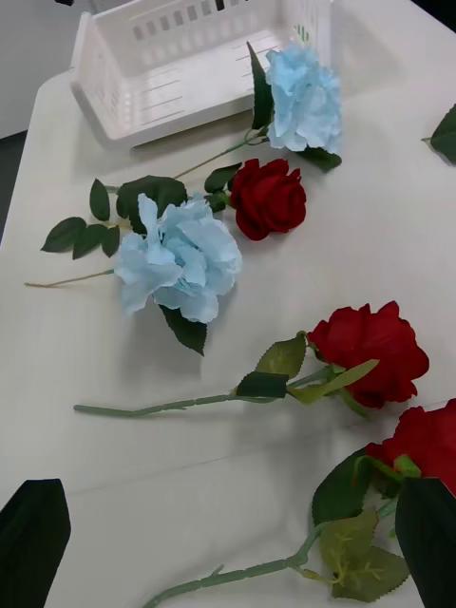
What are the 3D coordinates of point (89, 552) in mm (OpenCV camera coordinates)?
(-105, 195, 290)

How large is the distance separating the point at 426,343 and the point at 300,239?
0.164 metres

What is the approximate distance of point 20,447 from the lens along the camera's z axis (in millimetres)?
354

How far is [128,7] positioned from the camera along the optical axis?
0.624m

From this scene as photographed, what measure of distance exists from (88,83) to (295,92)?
0.314m

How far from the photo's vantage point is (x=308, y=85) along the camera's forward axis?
1.312 ft

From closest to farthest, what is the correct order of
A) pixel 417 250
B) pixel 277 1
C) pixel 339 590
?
pixel 339 590, pixel 417 250, pixel 277 1

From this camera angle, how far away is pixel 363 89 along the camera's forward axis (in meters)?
0.525

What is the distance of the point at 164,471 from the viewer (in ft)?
1.016

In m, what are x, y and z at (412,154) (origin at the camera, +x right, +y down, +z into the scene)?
(0.223, -0.177, 0.435)

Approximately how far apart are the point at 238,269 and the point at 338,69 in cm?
35.9

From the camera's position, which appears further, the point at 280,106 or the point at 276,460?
the point at 280,106

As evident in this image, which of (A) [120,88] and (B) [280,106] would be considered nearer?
(B) [280,106]

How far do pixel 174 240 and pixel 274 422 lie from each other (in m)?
0.177

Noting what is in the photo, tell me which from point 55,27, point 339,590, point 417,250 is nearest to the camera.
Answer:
point 339,590

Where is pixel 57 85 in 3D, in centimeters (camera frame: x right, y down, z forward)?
(-36.0, -47.7, 80.3)

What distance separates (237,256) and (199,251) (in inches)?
1.59

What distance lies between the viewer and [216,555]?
26.8 cm

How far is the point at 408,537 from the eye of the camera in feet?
0.293

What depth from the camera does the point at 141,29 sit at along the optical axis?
0.652m

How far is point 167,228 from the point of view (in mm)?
326

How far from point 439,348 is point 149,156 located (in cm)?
46.8

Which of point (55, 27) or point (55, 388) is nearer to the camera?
point (55, 388)
